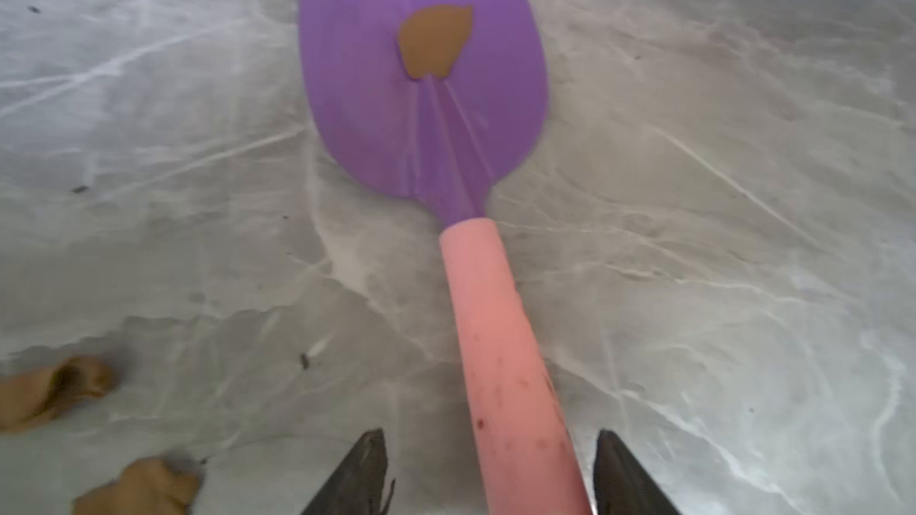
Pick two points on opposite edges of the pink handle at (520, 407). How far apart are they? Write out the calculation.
Actual span ≈ 2.1 cm
Edge pixels: (471, 420), (557, 399)
Span in the image = √((557 - 471)² + (420 - 399)²) = 89 px
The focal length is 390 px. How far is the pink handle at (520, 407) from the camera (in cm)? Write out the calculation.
Distance = focal length · actual span / span in the image = 390 · 2.1 / 89 = 9.2 cm
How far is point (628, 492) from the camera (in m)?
0.075
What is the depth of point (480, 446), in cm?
8.9
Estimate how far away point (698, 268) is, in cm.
12.5
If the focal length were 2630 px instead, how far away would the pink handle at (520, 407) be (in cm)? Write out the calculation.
Distance = focal length · actual span / span in the image = 2630 · 2.1 / 89 = 62.1 cm
